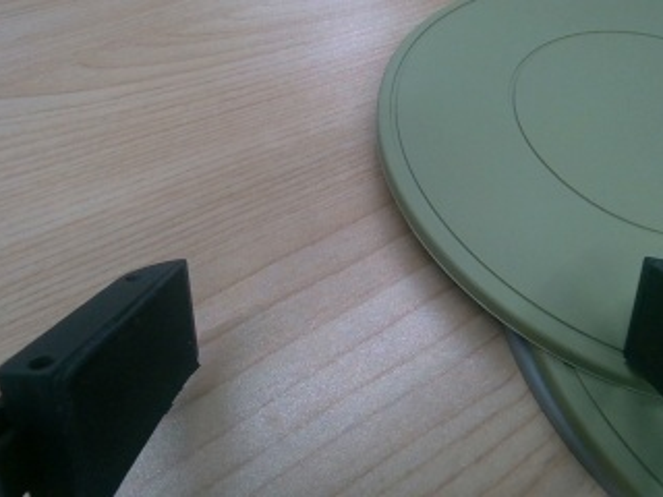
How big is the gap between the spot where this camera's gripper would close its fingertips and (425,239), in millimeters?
12

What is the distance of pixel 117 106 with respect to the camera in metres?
0.148

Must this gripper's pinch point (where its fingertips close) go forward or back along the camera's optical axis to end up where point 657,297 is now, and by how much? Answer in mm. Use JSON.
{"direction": "back", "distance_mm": 39}

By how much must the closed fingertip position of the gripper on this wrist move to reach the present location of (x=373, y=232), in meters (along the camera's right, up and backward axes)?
(-0.005, 0.012, -0.014)

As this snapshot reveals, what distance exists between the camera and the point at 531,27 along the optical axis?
14.8 centimetres

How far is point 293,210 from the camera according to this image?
0.130 metres

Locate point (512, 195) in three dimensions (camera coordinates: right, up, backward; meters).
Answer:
(0.047, 0.014, -0.114)

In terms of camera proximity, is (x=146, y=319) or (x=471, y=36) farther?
(x=471, y=36)

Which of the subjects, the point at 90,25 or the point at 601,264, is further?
the point at 90,25

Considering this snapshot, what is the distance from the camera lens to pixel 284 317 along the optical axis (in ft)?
0.375

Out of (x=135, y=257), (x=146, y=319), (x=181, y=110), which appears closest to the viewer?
(x=146, y=319)

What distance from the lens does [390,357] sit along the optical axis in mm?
109

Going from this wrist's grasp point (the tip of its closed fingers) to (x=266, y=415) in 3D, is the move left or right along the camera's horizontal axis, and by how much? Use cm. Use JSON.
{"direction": "left", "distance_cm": 3.2}

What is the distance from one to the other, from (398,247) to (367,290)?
0.016 m

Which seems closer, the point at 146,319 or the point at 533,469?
the point at 146,319

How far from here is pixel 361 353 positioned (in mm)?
110

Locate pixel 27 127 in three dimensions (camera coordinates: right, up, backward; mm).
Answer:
(-93, 37, -144)

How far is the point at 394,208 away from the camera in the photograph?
5.12 inches

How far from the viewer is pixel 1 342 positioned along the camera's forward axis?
111 millimetres

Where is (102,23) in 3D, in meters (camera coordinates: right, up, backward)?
(-0.083, 0.082, -0.169)

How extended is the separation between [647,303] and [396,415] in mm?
57

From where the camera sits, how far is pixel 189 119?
14.6 centimetres

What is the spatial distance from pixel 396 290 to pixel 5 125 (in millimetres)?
130

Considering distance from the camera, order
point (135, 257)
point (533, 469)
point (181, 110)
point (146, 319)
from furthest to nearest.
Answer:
point (181, 110), point (135, 257), point (533, 469), point (146, 319)

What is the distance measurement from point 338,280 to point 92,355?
67 millimetres

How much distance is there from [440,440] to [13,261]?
11.6cm

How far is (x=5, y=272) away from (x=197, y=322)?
0.172 ft
